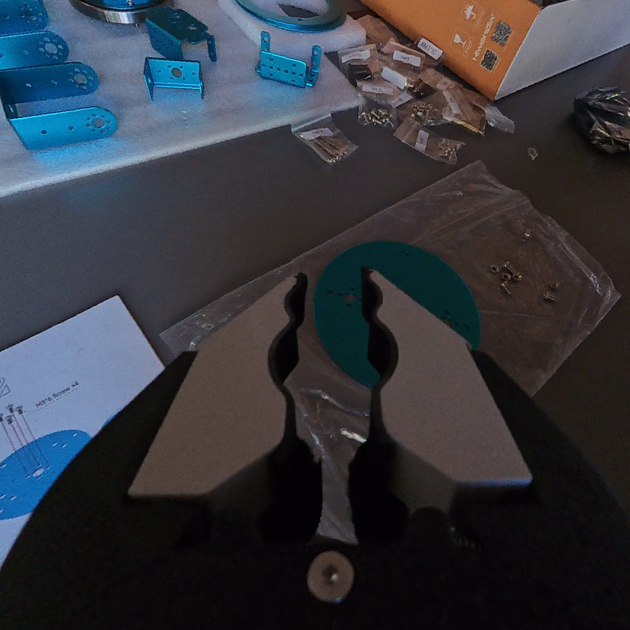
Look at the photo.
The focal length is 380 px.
distance camera to pixel (x=360, y=29):
40.1 centimeters.
nearest to cam (pixel (x=581, y=3)|pixel (x=70, y=495)):
Pixel (x=70, y=495).
depth to pixel (x=318, y=331):
25.1 centimeters.
sensor-to-pixel (x=133, y=1) distance:
36.6 centimeters.
straight-line distance pixel (x=360, y=29) to pixel (x=563, y=310):
35.5 centimeters.
camera depth of pixel (x=563, y=310):
27.8 centimeters.
pixel (x=74, y=128) camera depth:
29.2 centimeters.
point-to-point distance pixel (x=318, y=331)–pixel (x=70, y=495):
19.1 centimeters.
